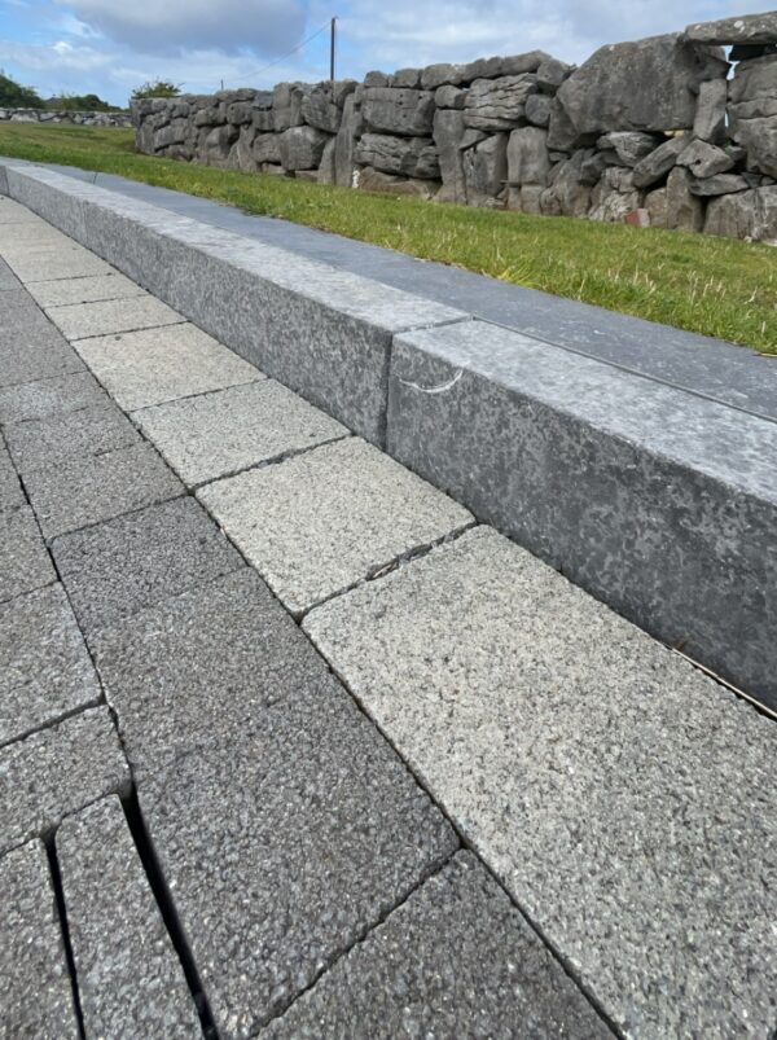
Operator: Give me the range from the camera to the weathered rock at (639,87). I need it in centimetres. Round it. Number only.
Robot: 316
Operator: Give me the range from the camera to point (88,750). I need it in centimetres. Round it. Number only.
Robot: 93
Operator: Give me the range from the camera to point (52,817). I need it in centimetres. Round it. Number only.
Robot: 89
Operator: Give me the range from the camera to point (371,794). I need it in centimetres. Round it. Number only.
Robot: 91
